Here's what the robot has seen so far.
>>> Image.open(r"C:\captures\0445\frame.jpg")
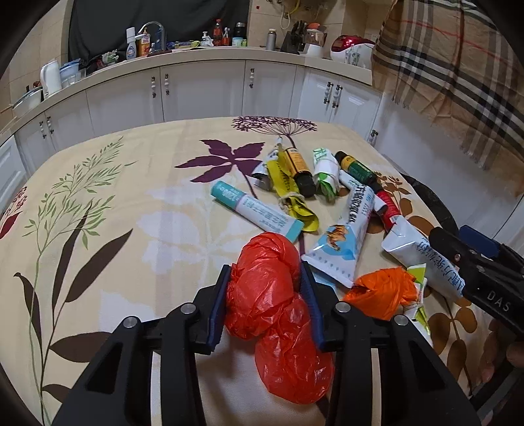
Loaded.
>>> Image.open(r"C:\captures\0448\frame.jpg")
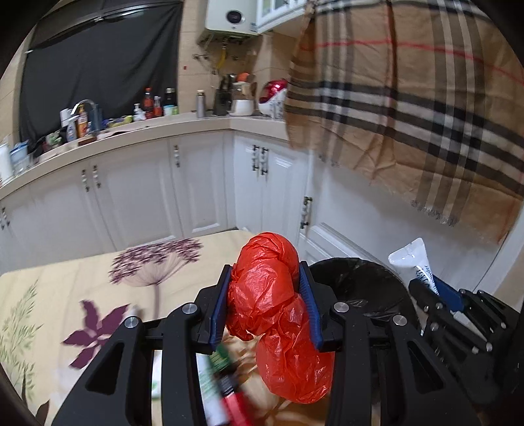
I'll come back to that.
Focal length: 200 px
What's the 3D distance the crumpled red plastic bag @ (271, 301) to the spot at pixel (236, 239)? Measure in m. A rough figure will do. 0.27
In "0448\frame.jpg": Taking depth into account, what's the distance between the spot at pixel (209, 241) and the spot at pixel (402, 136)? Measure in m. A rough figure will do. 0.41
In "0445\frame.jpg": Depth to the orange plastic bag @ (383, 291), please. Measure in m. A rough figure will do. 0.10
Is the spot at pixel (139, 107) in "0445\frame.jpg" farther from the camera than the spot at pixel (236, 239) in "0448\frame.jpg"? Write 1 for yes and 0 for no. 1
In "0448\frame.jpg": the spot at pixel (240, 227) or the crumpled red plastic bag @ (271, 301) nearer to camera crumpled red plastic bag @ (271, 301)
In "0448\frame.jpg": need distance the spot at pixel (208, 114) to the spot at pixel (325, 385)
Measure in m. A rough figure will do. 1.61
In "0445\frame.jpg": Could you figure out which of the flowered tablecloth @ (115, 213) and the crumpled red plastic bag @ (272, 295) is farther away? flowered tablecloth
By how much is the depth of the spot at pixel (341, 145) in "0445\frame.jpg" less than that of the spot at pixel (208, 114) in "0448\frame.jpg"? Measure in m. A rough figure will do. 1.02
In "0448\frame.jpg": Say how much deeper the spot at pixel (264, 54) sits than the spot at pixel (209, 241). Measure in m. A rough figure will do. 0.73
